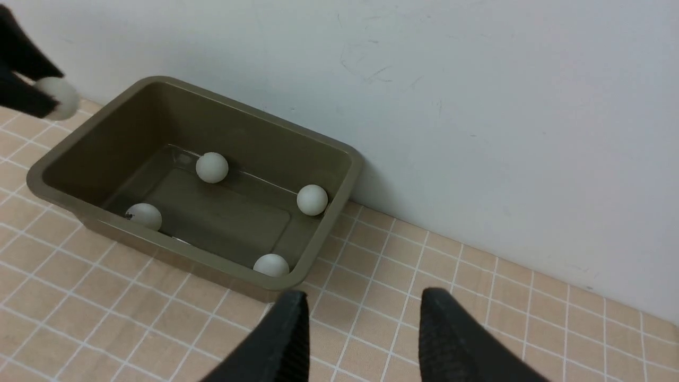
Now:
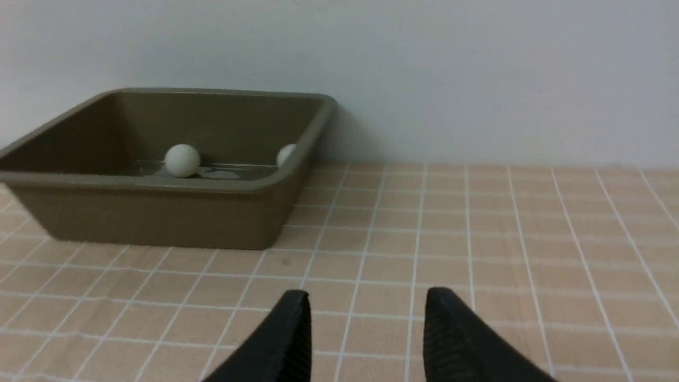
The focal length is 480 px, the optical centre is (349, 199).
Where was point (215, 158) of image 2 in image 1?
[241, 166]
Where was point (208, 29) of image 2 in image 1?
[267, 61]
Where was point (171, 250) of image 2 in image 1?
[189, 275]
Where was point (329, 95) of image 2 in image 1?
[358, 150]
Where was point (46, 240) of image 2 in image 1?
[81, 226]
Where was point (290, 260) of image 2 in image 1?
hidden
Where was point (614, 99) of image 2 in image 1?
[606, 247]
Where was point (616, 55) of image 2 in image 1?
[624, 220]
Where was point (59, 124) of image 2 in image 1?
[107, 118]
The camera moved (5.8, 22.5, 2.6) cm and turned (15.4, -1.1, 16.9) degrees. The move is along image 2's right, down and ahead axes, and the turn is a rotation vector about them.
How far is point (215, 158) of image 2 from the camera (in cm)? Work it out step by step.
Match in image 1: (241, 166)
Lens distortion: small
Corrected for the turn = (241, 166) rotated by (-15.4, 1.1, -16.9) degrees = (262, 327)
Disparity in y = 327 - 158 = 169 px
Pixels from centre = 327 - 199 = 128 px
Depth = (focal length * move down - pixels from centre * move ahead) / disparity = (480 * 22.5 - 128 * 2.6) / 169 = (10800 - 332.8) / 169 = 10467.2 / 169 = 61.9 cm
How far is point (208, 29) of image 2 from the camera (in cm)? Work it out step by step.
Match in image 1: (267, 61)
Lens distortion: small
Corrected for the turn = (267, 61) rotated by (-15.4, 1.1, -16.9) degrees = (262, 219)
Disparity in y = 219 - 29 = 190 px
Pixels from centre = 219 - 199 = 20 px
Depth = (focal length * move down - pixels from centre * move ahead) / disparity = (480 * 22.5 - 20 * 2.6) / 190 = (10800 - 52) / 190 = 10748 / 190 = 56.6 cm
